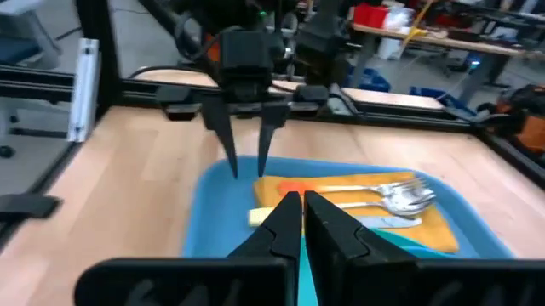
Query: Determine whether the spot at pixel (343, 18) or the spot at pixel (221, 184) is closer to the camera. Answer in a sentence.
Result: It's the spot at pixel (221, 184).
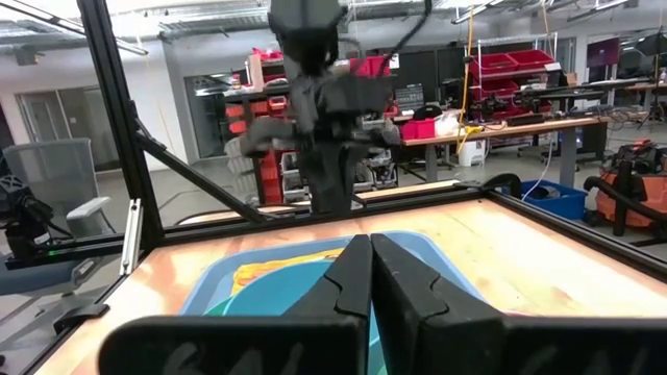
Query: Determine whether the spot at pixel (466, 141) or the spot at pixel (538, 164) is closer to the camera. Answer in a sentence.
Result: It's the spot at pixel (466, 141).
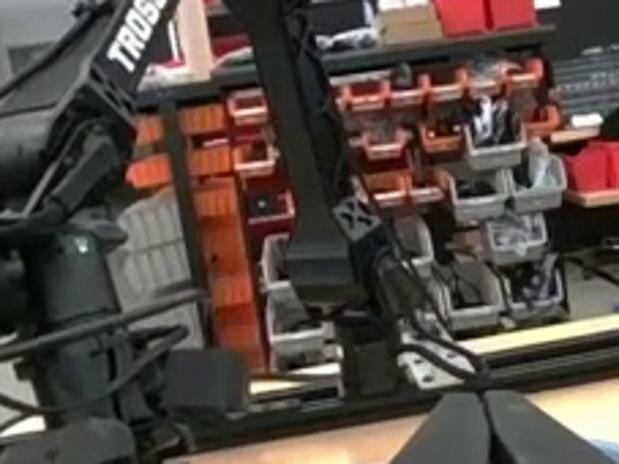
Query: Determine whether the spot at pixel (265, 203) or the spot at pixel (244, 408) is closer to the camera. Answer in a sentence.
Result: It's the spot at pixel (244, 408).
